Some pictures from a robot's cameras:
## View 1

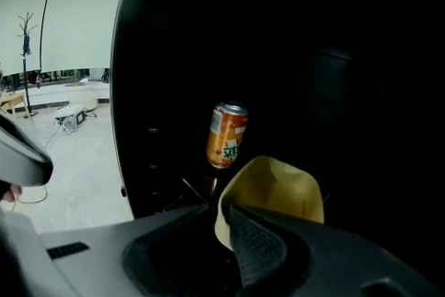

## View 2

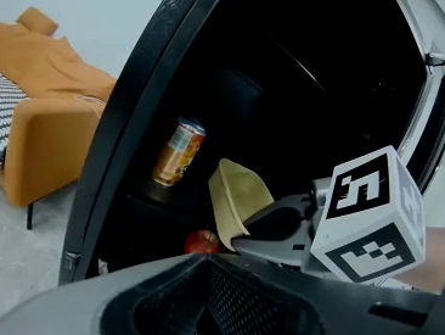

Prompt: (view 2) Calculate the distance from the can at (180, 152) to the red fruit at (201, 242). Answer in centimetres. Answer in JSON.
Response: {"answer_cm": 19.3}

